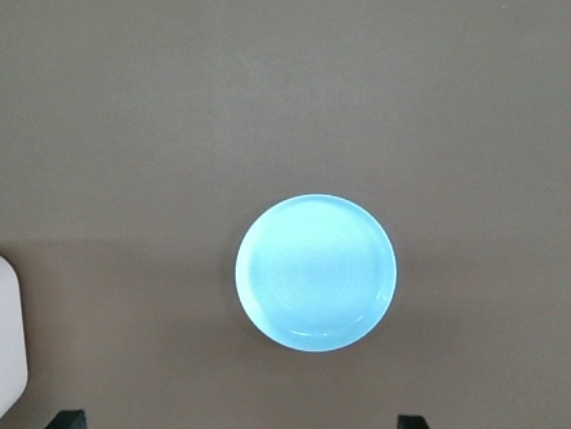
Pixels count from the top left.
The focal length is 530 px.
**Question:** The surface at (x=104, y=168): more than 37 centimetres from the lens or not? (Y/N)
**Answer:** Y

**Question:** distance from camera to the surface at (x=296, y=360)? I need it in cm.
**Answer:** 63.1 centimetres

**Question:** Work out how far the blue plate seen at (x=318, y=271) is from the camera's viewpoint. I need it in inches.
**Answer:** 24.1 inches

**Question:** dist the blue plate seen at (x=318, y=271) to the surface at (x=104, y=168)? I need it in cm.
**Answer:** 27.7 centimetres

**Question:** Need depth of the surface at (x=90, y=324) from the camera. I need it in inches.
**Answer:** 24.8 inches

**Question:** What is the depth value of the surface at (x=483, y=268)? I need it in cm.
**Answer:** 62.0 centimetres

